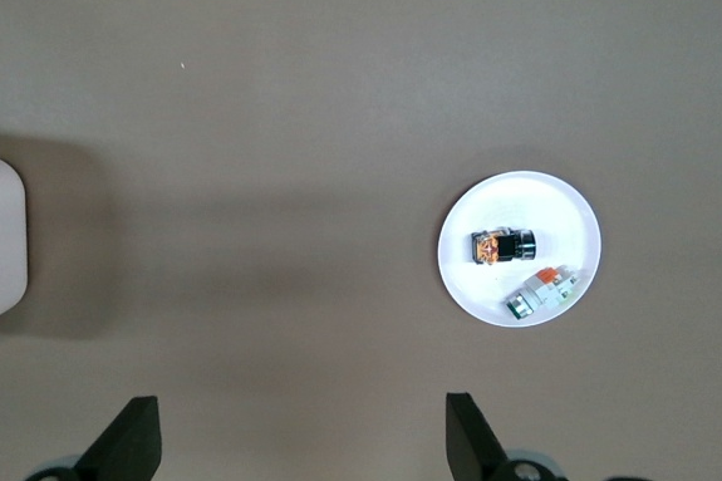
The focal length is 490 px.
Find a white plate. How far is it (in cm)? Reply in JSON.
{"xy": [539, 202], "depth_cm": 55.9}
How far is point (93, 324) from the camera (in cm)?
62.7
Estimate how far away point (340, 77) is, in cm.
55.3
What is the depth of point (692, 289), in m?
0.571
